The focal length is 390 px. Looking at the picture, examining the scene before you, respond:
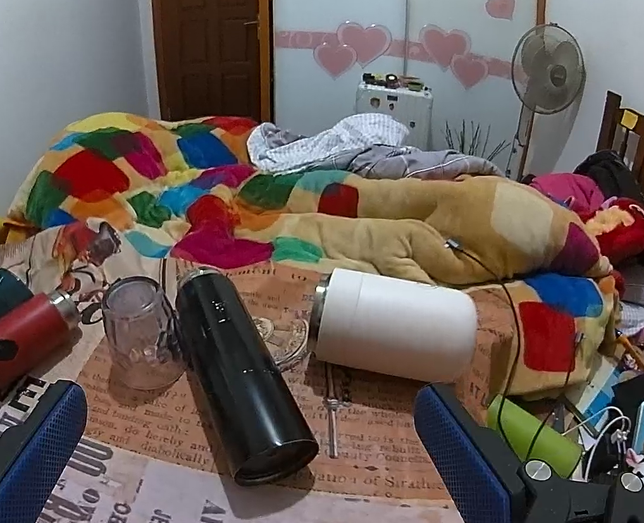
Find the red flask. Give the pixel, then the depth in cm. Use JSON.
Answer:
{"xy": [25, 331], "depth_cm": 29.3}

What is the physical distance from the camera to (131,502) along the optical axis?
22.3 centimetres

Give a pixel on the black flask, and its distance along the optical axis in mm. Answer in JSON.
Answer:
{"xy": [243, 372], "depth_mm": 269}

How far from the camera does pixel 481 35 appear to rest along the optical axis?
1.745m

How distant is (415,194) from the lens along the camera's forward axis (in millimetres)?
711

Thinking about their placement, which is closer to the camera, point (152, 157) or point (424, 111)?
point (152, 157)

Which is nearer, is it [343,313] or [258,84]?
[343,313]

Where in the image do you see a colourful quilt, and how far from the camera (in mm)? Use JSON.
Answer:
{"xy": [259, 201], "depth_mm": 802}

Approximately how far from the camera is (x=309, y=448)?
0.811 ft

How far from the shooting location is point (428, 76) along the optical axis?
75.05 inches

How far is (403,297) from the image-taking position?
1.029ft

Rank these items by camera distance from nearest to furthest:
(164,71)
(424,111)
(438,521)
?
(438,521), (424,111), (164,71)

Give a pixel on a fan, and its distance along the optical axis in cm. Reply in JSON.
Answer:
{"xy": [547, 71], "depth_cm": 135.0}

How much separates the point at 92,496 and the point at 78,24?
91.75 inches

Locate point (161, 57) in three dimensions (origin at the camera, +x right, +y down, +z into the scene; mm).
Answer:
(-1117, -1533, 2433)

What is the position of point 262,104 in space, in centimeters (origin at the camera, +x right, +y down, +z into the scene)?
(-29.9, -86.6, 201.9)

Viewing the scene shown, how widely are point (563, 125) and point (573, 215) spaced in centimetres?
138.3

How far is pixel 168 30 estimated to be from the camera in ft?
7.648

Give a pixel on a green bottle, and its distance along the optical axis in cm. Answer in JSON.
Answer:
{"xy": [531, 432], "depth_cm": 42.6}

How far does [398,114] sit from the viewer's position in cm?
171.3

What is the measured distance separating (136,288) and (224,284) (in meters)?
0.081

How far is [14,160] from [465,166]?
175.7 centimetres
